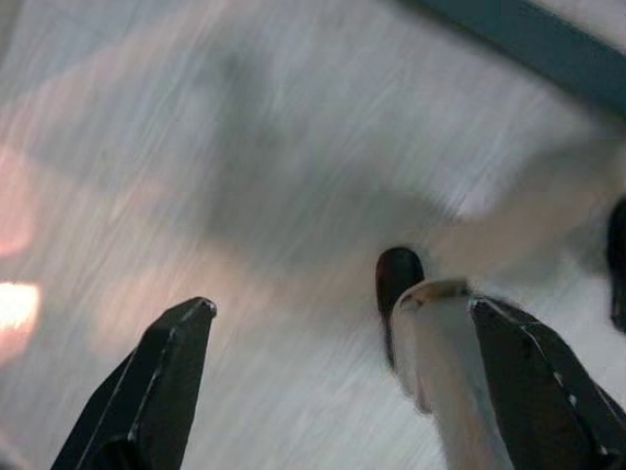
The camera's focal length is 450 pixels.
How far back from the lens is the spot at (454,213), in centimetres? Roughly 62.9 cm from the viewpoint.
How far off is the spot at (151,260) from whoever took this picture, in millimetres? Close to 686 mm.
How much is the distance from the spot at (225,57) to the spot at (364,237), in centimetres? About 32.6 cm apart.
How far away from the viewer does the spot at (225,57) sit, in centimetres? Its depth is about 64.3 cm.
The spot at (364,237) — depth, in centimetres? That's 65.0 cm.
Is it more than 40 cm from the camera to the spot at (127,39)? Yep.
